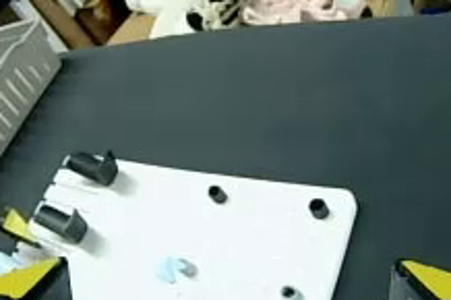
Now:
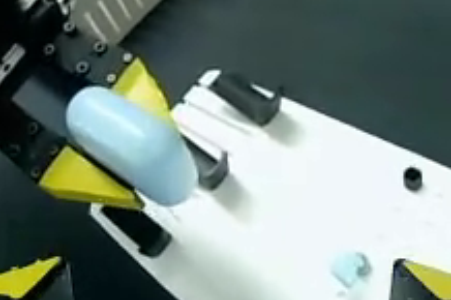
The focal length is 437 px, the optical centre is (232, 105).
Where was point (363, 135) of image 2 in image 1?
[180, 172]
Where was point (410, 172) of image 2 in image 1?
[213, 189]
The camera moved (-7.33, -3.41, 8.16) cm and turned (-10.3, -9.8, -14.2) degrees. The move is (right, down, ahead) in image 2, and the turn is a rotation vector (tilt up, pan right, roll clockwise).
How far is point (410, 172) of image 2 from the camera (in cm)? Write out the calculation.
Match in image 1: (213, 189)
Lens distortion: too large to triangulate
Estimated depth ≈ 24.3 cm
